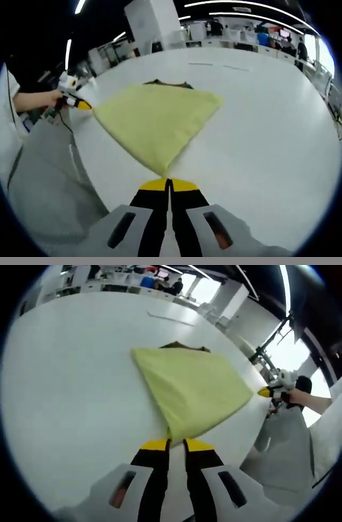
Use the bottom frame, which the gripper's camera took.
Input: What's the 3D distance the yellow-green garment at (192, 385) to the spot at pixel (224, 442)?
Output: 5.0 in
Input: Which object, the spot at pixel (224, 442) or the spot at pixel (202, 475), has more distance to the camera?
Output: the spot at pixel (224, 442)
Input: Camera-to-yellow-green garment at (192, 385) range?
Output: 8.7 in
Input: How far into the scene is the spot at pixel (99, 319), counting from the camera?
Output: 9.6 in
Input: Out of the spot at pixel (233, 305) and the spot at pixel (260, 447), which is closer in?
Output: the spot at pixel (260, 447)
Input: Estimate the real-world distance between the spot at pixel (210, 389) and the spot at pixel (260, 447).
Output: 9.8 in
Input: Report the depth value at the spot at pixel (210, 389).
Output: 9.5 in
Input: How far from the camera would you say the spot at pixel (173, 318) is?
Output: 19.0 in
